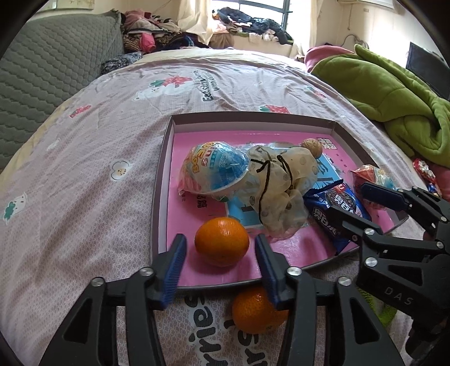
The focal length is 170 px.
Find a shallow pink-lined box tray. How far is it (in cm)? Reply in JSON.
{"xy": [164, 158], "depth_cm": 18.1}
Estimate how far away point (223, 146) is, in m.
0.141
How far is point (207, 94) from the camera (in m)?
0.337
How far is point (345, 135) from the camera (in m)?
0.247
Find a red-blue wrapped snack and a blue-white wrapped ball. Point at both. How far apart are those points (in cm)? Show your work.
Red-blue wrapped snack: at (371, 177), depth ≈ 14.3 cm
Blue-white wrapped ball: at (215, 169), depth ≈ 13.4 cm
Offset in the image plane ≈ 17.5 cm
Depth offset = 14.3 − 13.4 = 0.9 cm
Total distance = √(offset in the image plane² + depth offset²) = √(17.5² + 0.9²) = 17.5 cm
